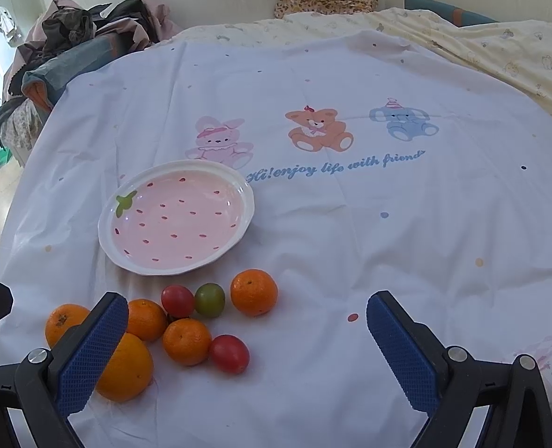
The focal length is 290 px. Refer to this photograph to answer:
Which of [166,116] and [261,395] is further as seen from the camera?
[166,116]

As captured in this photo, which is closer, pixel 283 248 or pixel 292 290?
pixel 292 290

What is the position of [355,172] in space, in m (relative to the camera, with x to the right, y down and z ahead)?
(0.110, -0.070, 0.383)

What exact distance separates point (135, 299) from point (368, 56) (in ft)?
2.68

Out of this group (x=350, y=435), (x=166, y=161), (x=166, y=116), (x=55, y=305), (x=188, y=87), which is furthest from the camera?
(x=188, y=87)

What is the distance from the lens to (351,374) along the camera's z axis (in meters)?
0.21

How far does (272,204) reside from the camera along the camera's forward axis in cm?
36.0

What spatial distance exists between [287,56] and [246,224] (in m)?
0.63

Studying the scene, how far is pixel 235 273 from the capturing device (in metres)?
0.30

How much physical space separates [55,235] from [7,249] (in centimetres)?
11.7

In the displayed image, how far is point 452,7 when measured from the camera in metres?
0.84

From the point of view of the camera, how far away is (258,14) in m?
1.35

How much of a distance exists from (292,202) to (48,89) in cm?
54.9

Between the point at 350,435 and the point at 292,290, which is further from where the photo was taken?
the point at 292,290

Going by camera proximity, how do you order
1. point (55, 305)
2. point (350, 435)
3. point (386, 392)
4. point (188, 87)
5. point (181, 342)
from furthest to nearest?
point (188, 87), point (55, 305), point (181, 342), point (386, 392), point (350, 435)

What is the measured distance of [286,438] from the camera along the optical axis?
168mm

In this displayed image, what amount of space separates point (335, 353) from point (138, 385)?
0.550ft

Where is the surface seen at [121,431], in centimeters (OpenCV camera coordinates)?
(-12.1, 17.5, 16.7)

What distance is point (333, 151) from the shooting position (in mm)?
418

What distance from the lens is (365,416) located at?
17.6 cm

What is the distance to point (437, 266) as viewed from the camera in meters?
0.27

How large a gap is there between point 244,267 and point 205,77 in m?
0.53

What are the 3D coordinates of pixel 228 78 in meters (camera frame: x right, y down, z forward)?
(-0.108, -0.348, 0.621)
